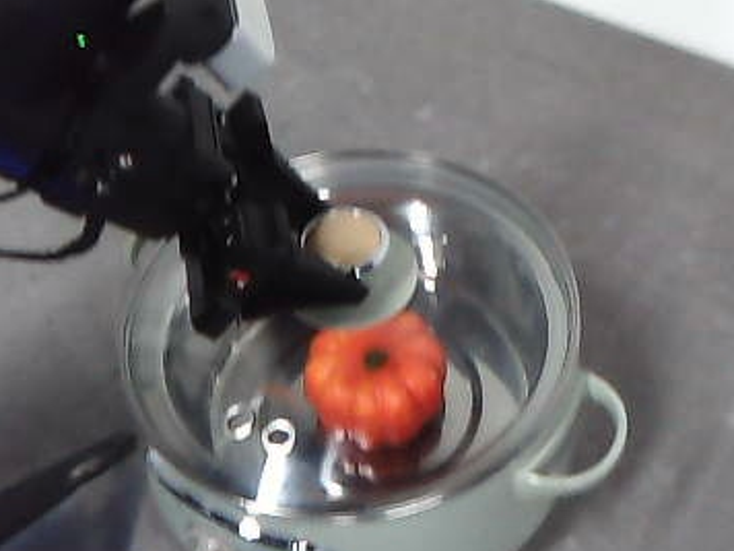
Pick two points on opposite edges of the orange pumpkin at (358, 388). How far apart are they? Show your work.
True size ≈ 7.9 cm
Edges: (309, 400), (446, 369)
Size in pixels = √((446 - 309)² + (400 - 369)²) = 140 px
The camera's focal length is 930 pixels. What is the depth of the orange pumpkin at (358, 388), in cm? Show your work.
Distance = focal length × true size / size in pixels = 930 × 7.9 / 140 = 52.5 cm
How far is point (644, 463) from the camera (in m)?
0.59
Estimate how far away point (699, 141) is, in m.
0.77
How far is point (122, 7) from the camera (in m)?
0.34
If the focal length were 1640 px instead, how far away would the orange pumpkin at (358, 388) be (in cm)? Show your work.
Distance = focal length × true size / size in pixels = 1640 × 7.9 / 140 = 92.5 cm
